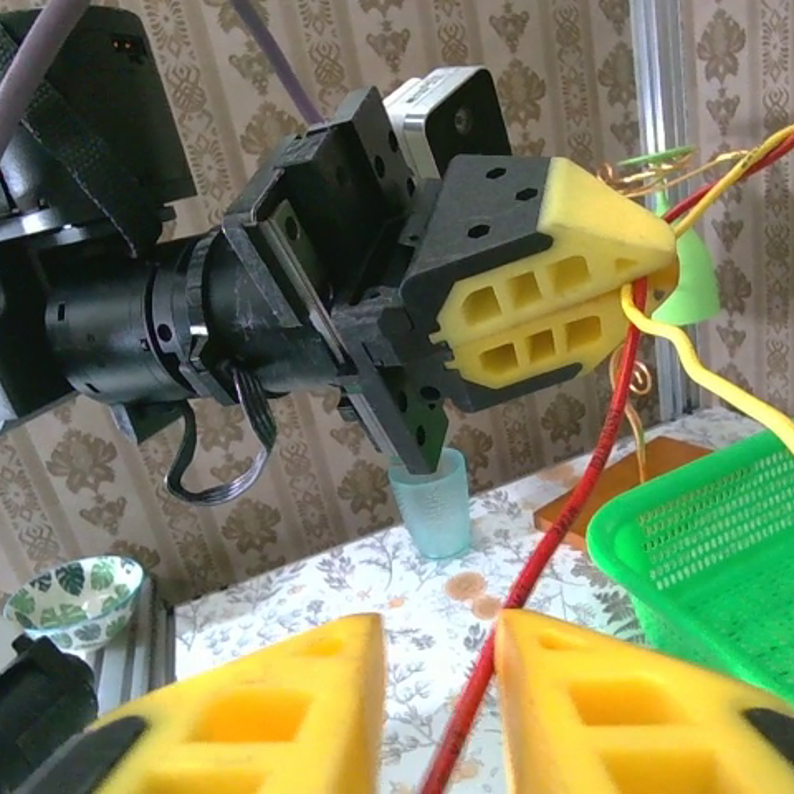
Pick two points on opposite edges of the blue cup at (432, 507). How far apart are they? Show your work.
Actual size: about 6.9 cm
Edges: (403, 517), (469, 496)
Size in the image = sqrt((469 - 403)^2 + (517 - 496)^2) = 69 px
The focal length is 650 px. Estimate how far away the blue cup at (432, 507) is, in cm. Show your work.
Depth = focal length * actual size / size in the image = 650 * 6.9 / 69 = 65.0 cm
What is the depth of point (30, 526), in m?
0.67
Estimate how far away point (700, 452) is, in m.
0.71
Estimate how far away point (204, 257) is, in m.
0.19
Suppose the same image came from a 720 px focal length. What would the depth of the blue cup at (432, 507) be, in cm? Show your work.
Depth = focal length * actual size / size in the image = 720 * 6.9 / 69 = 72.0 cm
